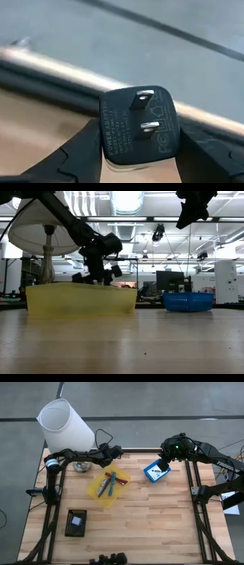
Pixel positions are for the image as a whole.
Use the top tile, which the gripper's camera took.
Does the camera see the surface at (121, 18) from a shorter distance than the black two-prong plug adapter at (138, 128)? No.
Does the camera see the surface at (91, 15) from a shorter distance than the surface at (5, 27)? No.
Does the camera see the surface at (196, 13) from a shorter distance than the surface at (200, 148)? No.
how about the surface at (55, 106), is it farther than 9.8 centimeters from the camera Yes.
